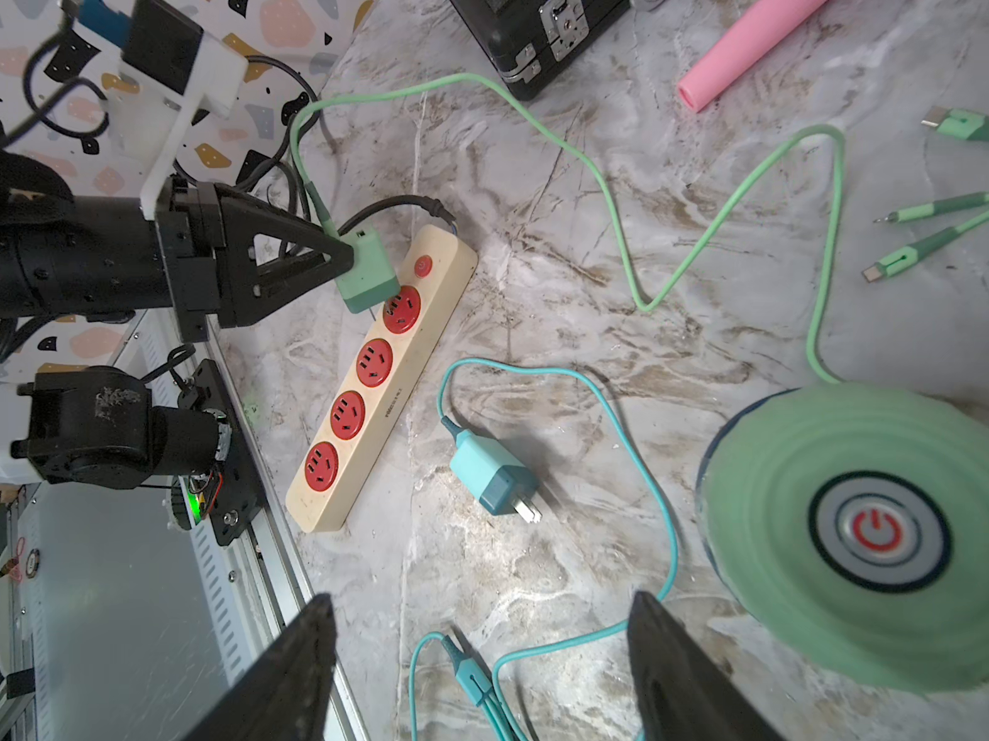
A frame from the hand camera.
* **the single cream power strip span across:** 0.052 meters.
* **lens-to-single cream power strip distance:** 0.337 meters.
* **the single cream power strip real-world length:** 0.245 meters.
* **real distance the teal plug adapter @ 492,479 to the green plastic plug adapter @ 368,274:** 0.157 meters.
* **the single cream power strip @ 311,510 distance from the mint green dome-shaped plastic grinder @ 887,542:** 0.337 meters.
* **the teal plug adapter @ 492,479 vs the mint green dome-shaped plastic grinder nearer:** The mint green dome-shaped plastic grinder.
